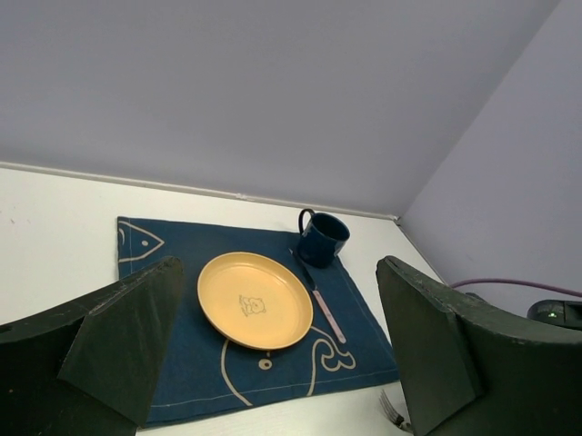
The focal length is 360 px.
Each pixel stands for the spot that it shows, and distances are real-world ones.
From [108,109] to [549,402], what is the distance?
733 mm

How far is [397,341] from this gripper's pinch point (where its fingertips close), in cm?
5.5

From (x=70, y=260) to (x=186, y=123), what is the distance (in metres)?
0.34

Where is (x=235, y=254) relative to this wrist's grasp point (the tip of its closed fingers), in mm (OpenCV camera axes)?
(-97, 40, 490)

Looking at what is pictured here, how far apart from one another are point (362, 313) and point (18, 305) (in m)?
0.54

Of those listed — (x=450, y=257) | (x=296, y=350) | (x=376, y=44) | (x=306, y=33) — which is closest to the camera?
(x=296, y=350)

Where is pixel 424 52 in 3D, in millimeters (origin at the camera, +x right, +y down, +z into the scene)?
(287, -376, 776)

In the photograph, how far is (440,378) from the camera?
0.09 m

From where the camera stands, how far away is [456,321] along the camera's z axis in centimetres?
8.1

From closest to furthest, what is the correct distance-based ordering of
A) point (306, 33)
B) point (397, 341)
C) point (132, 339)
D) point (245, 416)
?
point (132, 339) → point (397, 341) → point (245, 416) → point (306, 33)

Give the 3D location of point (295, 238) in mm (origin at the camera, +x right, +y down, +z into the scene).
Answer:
(3, 34, 793)

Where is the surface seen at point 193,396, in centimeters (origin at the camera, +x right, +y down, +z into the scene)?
(-12.5, 21.6, 43.9)

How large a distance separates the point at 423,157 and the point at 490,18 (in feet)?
1.16

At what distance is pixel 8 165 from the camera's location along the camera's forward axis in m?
0.62

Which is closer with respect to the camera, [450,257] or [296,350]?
[296,350]

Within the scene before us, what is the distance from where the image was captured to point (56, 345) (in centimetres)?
7.2

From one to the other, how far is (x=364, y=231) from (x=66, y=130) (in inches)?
27.84

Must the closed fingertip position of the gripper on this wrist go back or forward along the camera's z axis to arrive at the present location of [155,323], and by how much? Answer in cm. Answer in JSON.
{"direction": "back", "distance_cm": 2.7}

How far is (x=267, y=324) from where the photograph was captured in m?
0.57

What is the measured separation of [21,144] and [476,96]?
1.02 m

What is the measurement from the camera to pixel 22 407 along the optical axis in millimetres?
65

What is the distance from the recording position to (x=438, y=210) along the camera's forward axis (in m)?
1.03

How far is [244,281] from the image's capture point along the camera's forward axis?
0.62 m

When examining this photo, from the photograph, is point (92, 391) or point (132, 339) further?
point (132, 339)

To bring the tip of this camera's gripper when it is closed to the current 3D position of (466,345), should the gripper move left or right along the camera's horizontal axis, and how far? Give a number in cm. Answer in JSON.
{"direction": "right", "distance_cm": 4.3}

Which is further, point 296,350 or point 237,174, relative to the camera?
point 237,174

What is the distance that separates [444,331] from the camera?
0.09 meters
